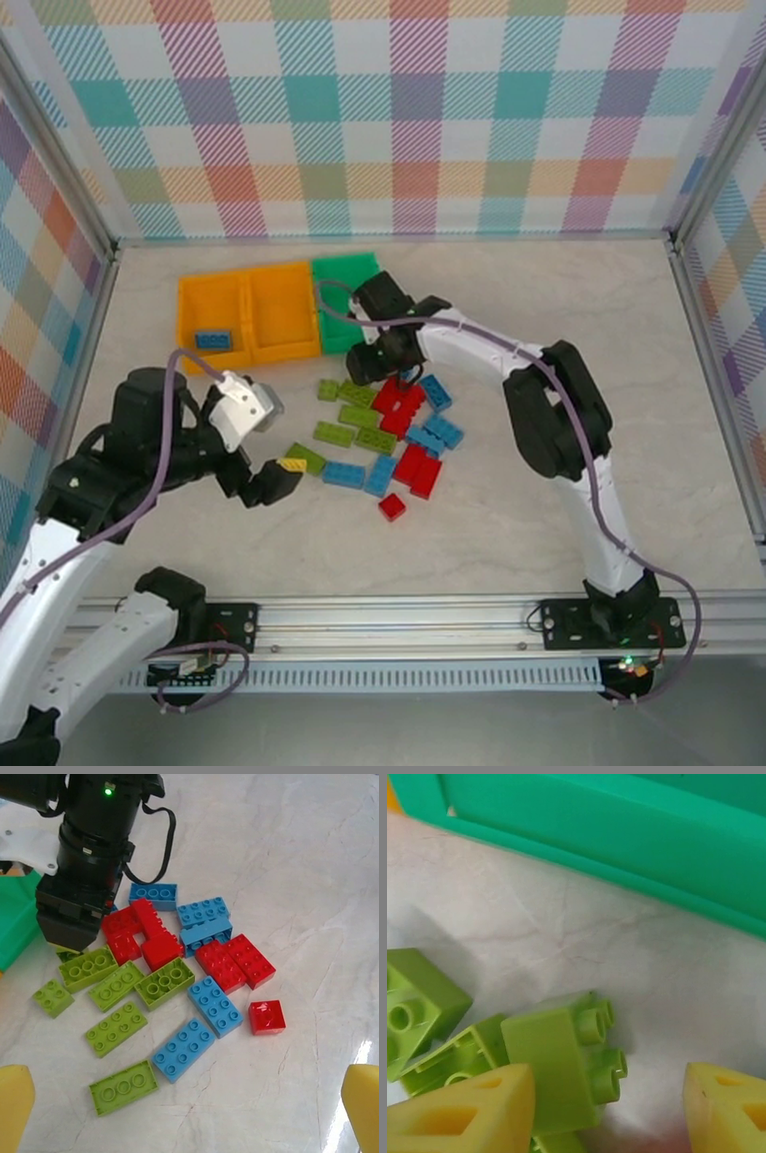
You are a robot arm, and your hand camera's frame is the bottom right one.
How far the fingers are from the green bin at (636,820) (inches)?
That's about 2.5 inches.
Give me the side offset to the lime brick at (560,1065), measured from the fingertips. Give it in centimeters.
Estimate: 1.2 centimeters left.
